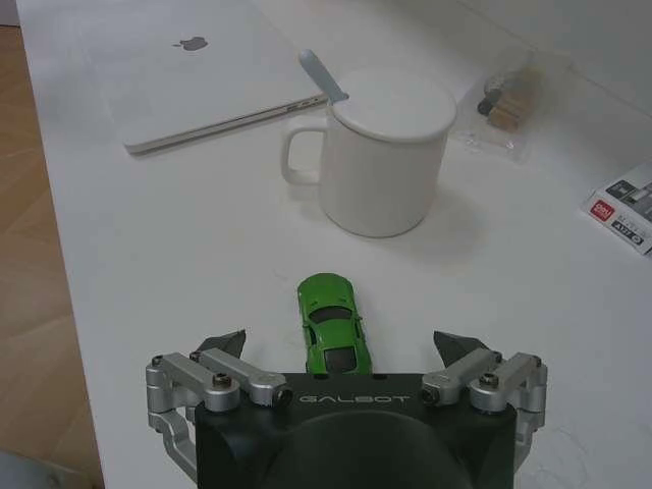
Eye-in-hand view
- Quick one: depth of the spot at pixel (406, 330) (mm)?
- 265 mm.
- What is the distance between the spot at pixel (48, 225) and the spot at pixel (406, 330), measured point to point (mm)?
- That's roughly 1317 mm.
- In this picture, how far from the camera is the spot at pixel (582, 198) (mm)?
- I'd say 349 mm.
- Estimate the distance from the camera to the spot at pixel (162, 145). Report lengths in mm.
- Its depth is about 364 mm.
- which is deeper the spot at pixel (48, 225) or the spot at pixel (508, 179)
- the spot at pixel (48, 225)
